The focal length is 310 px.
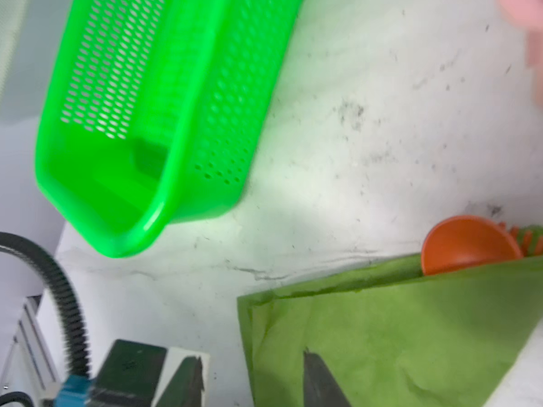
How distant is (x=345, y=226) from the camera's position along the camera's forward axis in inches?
8.02

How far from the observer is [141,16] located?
13.52 inches

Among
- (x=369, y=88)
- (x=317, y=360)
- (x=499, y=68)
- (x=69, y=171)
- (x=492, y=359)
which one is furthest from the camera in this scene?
(x=69, y=171)

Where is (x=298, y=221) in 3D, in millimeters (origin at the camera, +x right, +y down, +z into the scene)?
(19, 12, 224)

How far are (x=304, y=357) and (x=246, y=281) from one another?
0.155 metres

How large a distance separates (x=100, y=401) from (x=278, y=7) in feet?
0.788

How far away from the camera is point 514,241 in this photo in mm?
141

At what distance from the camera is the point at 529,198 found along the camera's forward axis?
15.5 cm

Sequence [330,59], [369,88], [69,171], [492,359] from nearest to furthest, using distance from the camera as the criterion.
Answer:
[492,359]
[369,88]
[330,59]
[69,171]

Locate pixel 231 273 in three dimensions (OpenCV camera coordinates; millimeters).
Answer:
(-34, 54, 253)

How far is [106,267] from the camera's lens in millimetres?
371

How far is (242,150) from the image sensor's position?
0.233m

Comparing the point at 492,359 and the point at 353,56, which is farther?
the point at 353,56

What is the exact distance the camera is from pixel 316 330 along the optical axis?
19.7 centimetres

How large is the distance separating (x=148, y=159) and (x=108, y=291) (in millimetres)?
159

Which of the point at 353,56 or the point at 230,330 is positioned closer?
the point at 353,56

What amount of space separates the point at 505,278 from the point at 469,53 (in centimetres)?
11.5

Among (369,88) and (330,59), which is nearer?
(369,88)

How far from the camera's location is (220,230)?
267mm

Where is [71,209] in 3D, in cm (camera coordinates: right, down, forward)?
(-15.5, 0.4, 22.5)

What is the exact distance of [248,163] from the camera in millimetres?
247

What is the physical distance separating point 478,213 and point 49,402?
21.8 cm

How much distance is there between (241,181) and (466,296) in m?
0.159
